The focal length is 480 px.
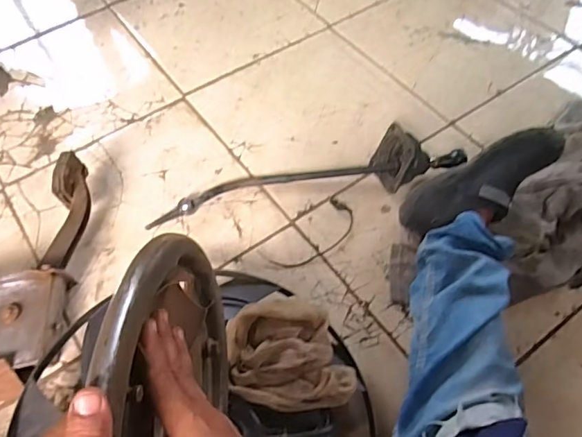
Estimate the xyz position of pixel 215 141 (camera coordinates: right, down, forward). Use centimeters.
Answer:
(-15.0, -15.2, 95.2)

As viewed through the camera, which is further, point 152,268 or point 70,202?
point 70,202

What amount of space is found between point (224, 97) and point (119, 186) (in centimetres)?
28.3

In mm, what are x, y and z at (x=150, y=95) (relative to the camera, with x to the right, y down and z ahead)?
(-296, -258, 1014)

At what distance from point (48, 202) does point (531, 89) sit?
0.955 meters

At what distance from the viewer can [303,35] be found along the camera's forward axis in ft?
3.580

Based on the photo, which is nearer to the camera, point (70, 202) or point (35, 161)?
point (70, 202)

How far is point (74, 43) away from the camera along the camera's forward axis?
109.7cm

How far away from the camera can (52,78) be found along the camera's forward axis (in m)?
1.046

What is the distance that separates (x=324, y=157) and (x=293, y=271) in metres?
0.241

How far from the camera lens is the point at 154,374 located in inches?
13.56

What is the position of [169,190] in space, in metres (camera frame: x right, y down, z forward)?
(-0.226, -0.052, 0.895)

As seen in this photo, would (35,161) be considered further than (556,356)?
Yes

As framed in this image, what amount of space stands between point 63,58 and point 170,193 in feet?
1.512

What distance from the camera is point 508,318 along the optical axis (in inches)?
30.59

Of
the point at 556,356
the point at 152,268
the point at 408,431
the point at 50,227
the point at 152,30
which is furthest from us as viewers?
the point at 152,30

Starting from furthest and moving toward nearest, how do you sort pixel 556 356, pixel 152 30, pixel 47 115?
pixel 152 30 > pixel 47 115 > pixel 556 356

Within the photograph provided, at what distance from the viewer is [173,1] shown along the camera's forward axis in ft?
3.753

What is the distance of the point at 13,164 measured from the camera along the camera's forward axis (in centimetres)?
92.9

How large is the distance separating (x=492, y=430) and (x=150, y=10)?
1090 millimetres

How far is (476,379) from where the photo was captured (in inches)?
22.49

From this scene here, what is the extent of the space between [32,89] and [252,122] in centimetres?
48.8

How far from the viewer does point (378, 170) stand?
2.953 ft
